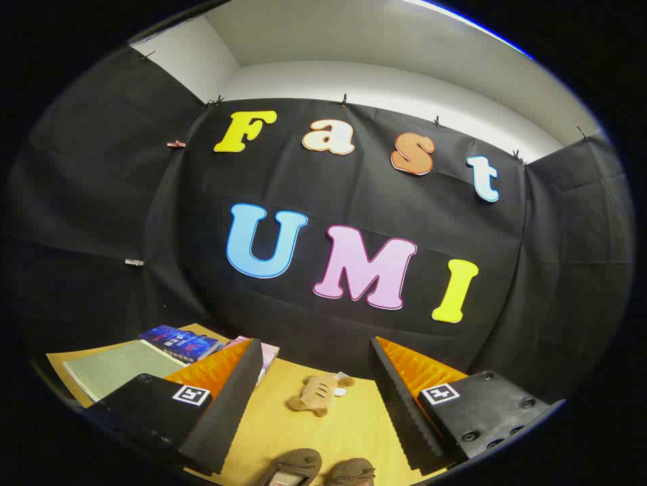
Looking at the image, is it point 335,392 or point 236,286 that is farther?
point 236,286

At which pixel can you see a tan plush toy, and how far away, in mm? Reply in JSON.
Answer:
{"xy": [318, 394], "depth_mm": 466}

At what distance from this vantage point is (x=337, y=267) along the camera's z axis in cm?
84.3

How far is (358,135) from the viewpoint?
2.962 ft

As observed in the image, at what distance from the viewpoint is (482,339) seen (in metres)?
0.735

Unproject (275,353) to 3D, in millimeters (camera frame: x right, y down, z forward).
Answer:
(-157, 417, 636)

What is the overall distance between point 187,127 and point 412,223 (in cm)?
142.0

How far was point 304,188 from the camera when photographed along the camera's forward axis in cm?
90.0

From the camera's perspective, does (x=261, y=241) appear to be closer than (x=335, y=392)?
No

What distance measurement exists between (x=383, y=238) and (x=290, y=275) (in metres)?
0.404

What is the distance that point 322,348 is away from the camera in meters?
0.812

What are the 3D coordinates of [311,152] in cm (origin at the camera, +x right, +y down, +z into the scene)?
(-5.1, -46.7, 91.7)

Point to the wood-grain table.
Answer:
(348, 431)

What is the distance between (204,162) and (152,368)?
1103mm

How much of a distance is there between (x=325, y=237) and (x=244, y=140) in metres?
0.726

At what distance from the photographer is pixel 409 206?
841mm

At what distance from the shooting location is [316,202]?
0.887 m

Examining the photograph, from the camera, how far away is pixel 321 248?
2.821ft

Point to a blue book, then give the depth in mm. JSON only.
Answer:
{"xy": [180, 341], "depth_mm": 556}

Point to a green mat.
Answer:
(112, 367)
